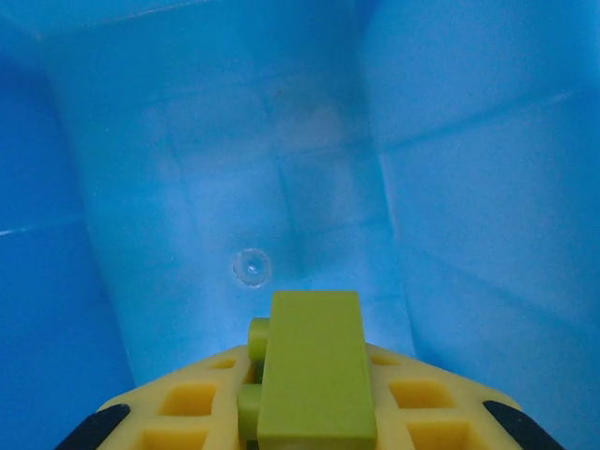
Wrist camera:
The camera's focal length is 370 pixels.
Let me know the depth of the point at (84, 158). Give it in millimeters.
~148 millimetres

Estimate the true distance between the point at (84, 158) and the point at (369, 145). Give it in millimeters.
~116 millimetres

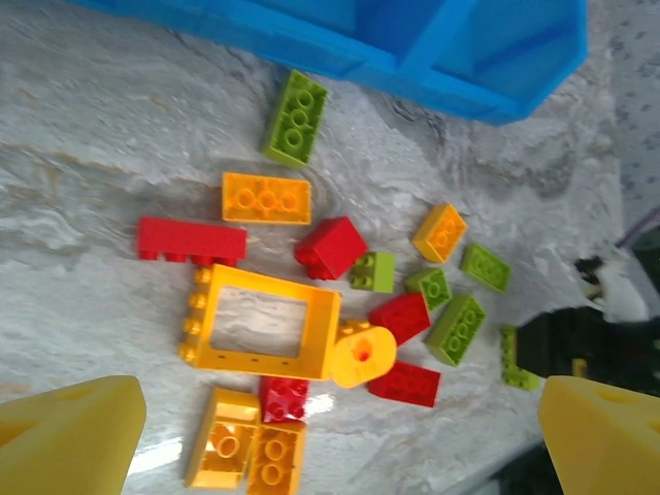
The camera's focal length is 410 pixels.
Let me know the depth of the point at (63, 22). Give it in millimeters.
~235 millimetres

Estimate the true distance between the point at (295, 464) and the point at (63, 22). Give it in millimeters.
~311 millimetres

